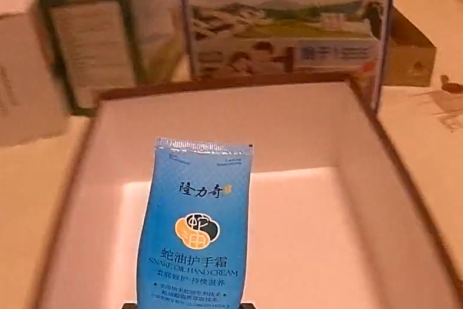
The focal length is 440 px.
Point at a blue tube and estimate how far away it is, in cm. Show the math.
Location: (194, 240)
Endpoints: (138, 264), (244, 273)
Span in the image = sqrt((244 - 138)**2 + (273 - 264)**2) = 106 px
Physical span ~ 3.6 cm
Distance from the camera = focal length * physical span / span in the image = 440 * 3.6 / 106 = 14.9 cm
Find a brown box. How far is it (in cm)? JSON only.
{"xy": [410, 56], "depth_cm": 55.3}
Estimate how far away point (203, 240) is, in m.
0.153
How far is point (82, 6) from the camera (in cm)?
48.9
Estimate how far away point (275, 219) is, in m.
0.422
